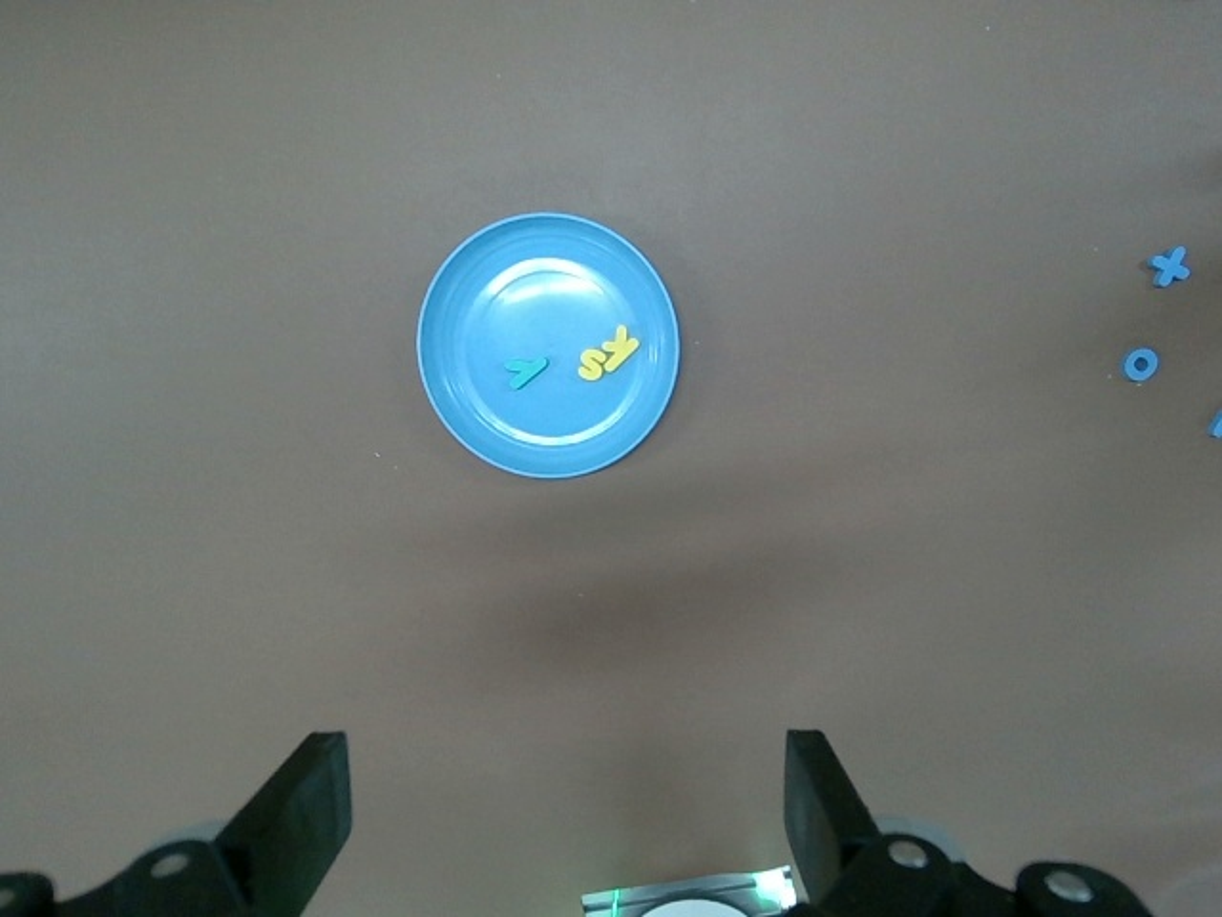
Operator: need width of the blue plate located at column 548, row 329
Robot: Roughly 19.7 centimetres
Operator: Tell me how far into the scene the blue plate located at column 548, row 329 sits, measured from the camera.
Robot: Roughly 57.0 centimetres
